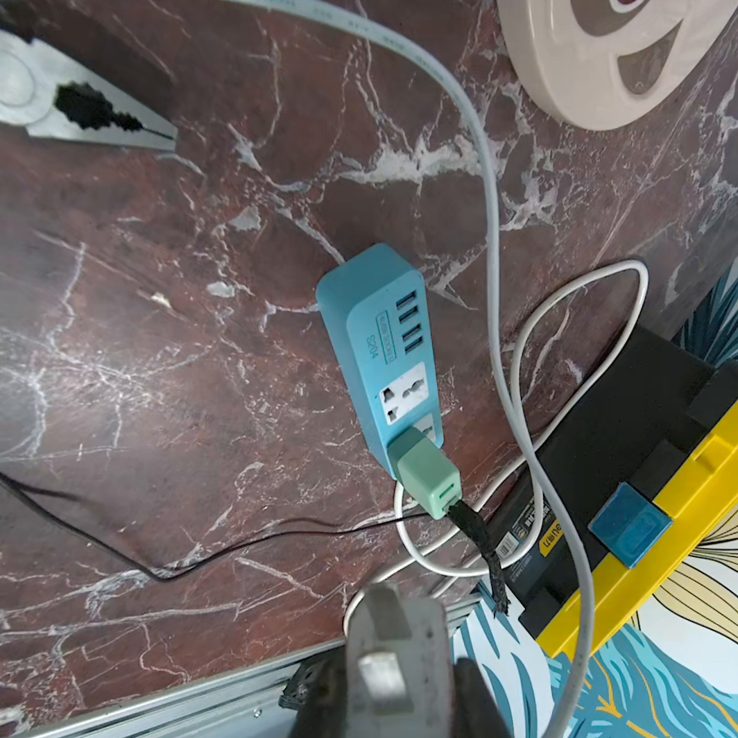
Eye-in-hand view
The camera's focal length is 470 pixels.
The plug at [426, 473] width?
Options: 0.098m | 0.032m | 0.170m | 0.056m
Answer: 0.032m
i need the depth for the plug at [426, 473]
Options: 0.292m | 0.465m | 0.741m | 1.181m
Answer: 0.292m
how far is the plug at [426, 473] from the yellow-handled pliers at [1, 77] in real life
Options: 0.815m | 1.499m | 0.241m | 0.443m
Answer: 0.241m
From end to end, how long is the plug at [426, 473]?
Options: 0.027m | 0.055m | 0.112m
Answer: 0.055m
